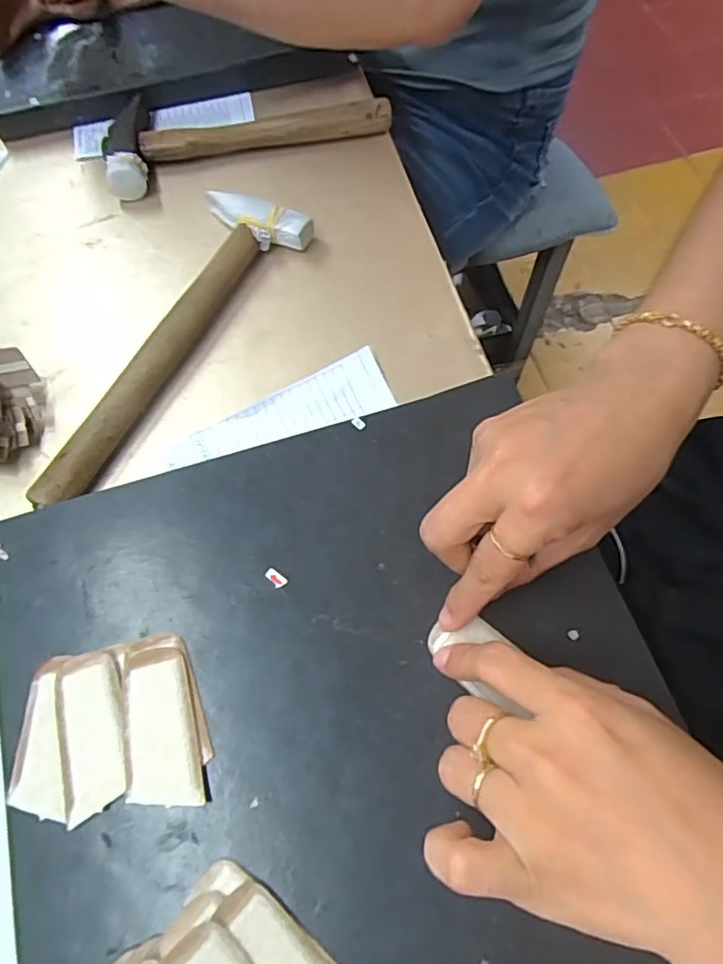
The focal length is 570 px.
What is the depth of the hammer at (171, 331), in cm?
37.2
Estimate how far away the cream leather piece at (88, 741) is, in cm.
26.5
